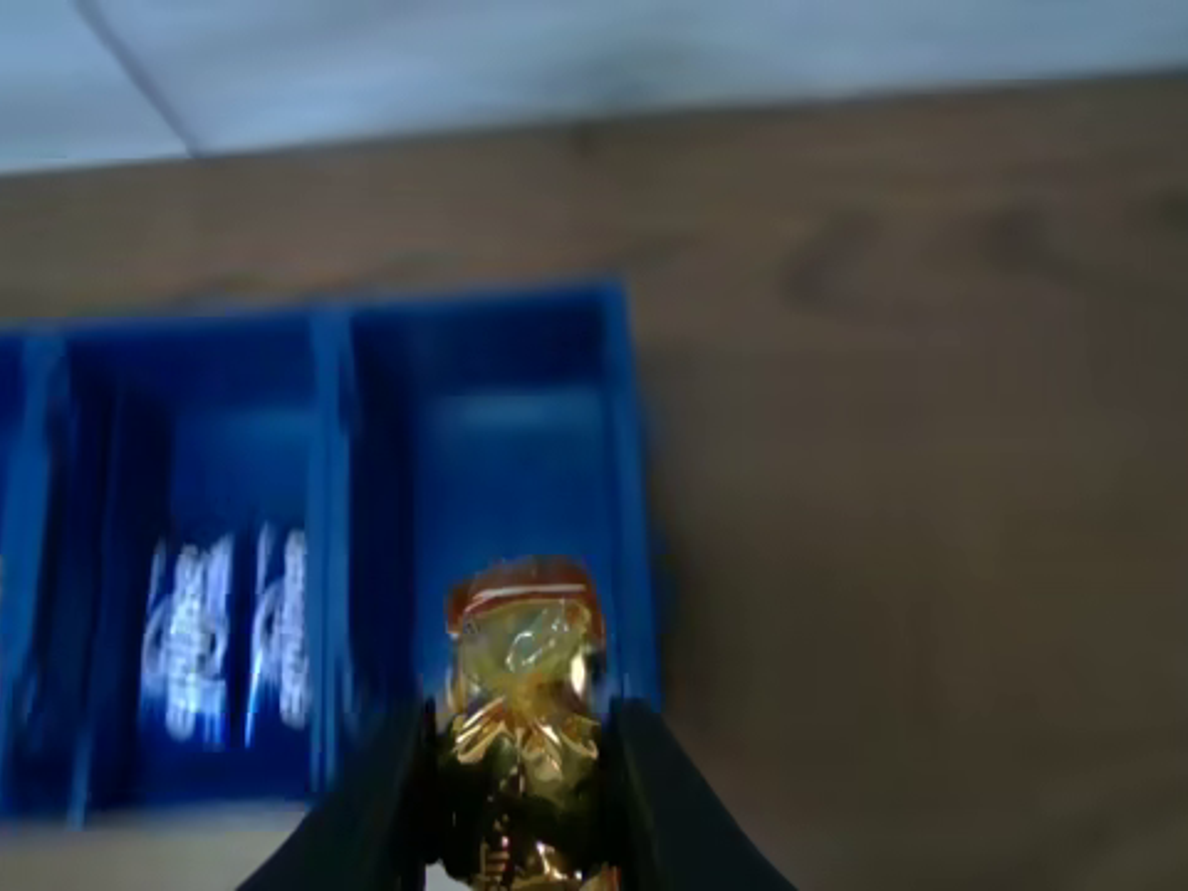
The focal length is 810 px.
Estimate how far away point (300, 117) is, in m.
0.370
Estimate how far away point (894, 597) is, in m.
0.317
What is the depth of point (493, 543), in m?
0.328
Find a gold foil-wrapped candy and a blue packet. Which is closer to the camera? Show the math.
Gold foil-wrapped candy: at (518, 741), depth: about 8.4 cm
Blue packet: at (191, 585), depth: about 30.4 cm
Comparison: 8.4 < 30.4
Answer: gold foil-wrapped candy
